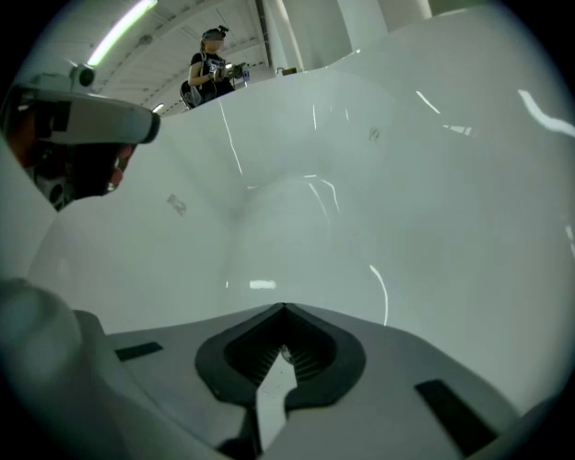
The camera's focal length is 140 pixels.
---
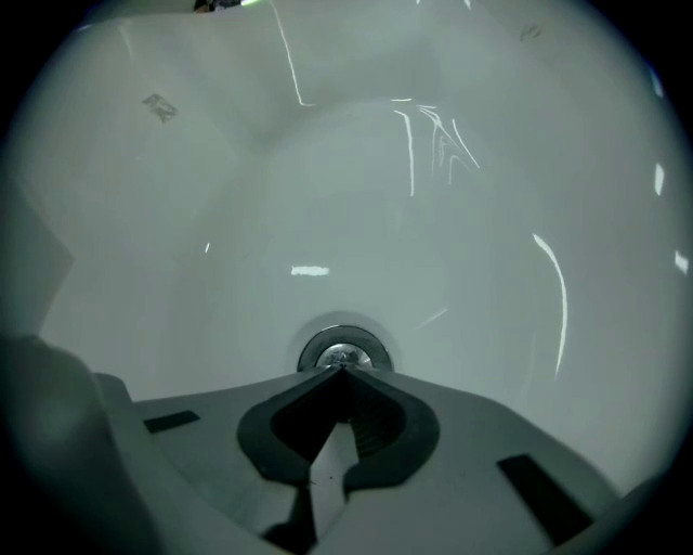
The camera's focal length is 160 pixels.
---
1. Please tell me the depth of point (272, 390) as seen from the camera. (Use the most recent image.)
About 69 millimeters from the camera.
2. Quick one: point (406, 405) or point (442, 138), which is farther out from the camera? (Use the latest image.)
I'd go with point (442, 138).
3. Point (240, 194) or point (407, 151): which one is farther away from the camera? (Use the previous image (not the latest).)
Point (240, 194) is further.
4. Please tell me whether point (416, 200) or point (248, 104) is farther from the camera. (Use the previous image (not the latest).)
It would be point (248, 104).
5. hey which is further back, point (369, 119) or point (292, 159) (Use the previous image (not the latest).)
Point (292, 159) sits farther back.
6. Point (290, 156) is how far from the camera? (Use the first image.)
About 597 millimeters from the camera.
